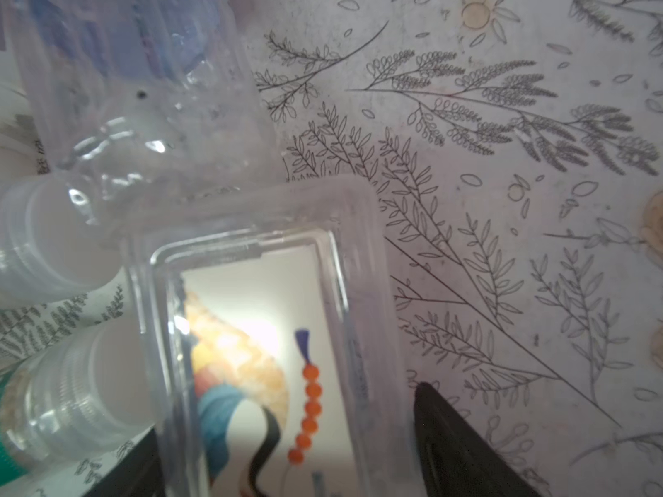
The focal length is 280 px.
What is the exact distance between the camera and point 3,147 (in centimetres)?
9.3

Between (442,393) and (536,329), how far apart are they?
0.04 meters

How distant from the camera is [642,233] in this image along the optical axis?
0.358ft

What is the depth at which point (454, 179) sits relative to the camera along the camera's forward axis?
11.3 cm

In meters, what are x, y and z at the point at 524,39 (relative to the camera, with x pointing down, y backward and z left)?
(-0.076, -0.112, -0.074)

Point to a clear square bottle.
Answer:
[262, 258]

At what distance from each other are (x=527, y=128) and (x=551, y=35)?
0.04 m

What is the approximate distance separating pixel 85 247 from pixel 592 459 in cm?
19.0

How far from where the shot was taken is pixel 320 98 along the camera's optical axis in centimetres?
11.6

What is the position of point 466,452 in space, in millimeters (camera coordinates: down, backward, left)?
(45, -69, -31)

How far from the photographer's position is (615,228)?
110 millimetres

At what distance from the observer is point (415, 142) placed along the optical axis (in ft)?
0.37

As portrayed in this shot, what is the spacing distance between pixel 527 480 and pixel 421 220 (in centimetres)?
9.7

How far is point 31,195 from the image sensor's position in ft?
0.26

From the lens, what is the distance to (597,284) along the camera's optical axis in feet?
0.36
